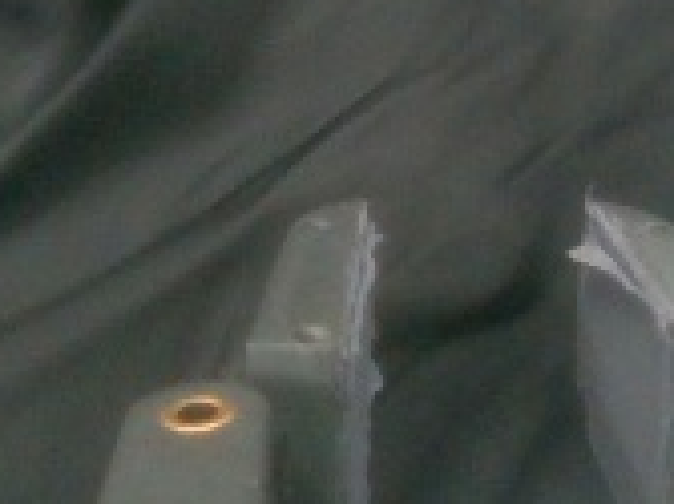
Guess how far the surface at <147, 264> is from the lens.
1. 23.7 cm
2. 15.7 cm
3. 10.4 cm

2

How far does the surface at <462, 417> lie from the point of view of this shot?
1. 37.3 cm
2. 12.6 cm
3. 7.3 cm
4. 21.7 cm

2

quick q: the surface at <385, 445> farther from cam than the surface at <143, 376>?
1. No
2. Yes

1

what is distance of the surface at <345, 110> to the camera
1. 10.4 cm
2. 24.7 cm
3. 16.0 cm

3

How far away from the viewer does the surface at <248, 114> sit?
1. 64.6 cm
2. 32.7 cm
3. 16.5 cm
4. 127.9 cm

3

